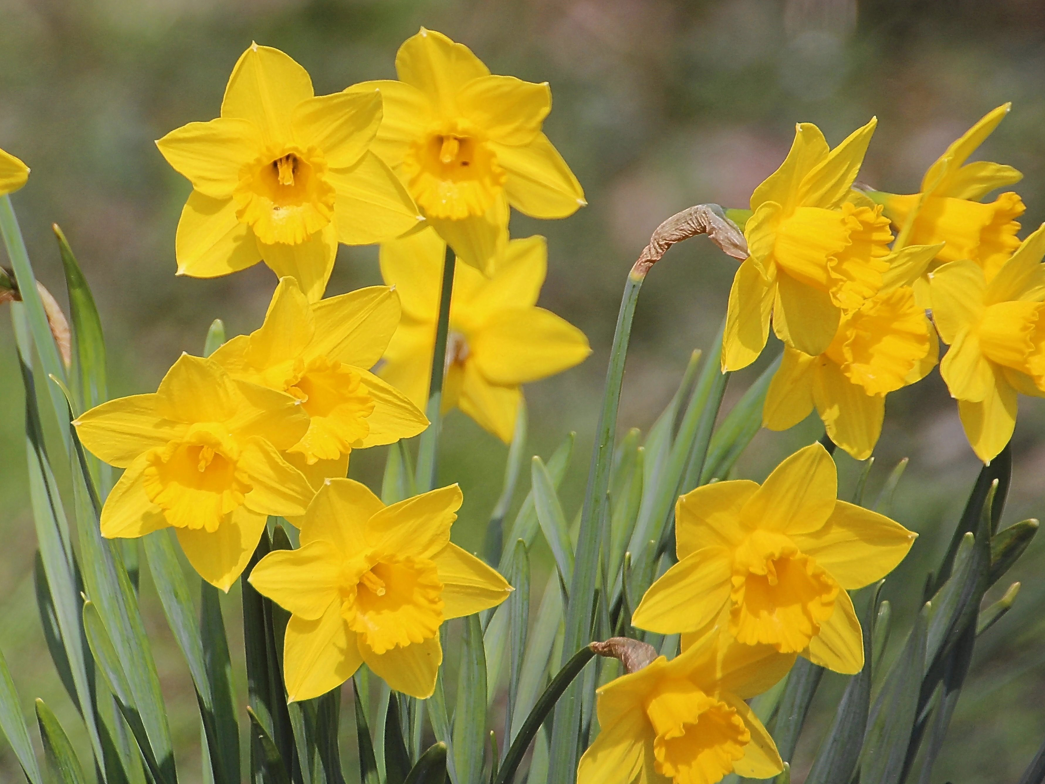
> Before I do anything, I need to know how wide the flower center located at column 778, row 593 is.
1.4 inches
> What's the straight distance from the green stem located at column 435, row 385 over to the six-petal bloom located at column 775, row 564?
4.7 inches
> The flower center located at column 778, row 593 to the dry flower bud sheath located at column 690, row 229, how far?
4.1 inches
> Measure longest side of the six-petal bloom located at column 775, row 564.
3.0 inches
